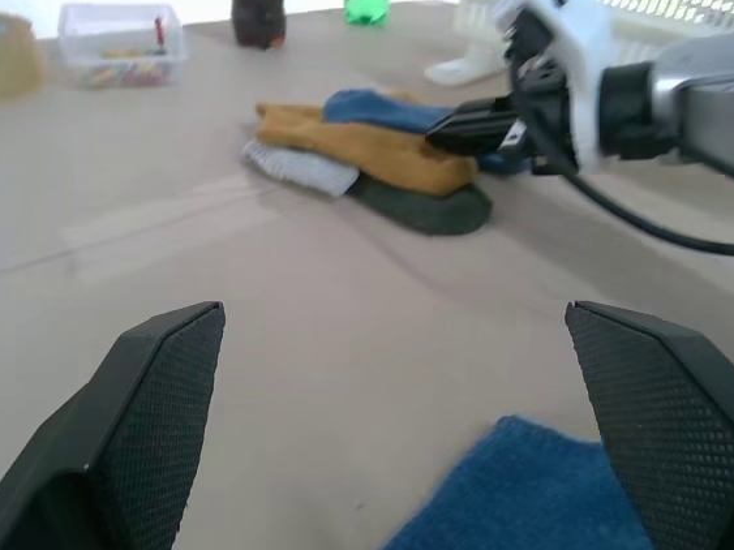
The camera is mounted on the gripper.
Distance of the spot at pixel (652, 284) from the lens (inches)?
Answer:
11.3 inches, roughly.
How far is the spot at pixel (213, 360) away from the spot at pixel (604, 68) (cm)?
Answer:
~25.7 centimeters
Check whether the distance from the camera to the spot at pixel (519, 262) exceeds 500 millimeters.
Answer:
No.
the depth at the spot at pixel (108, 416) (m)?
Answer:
Maybe 0.061 meters.
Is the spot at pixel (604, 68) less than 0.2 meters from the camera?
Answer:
No.
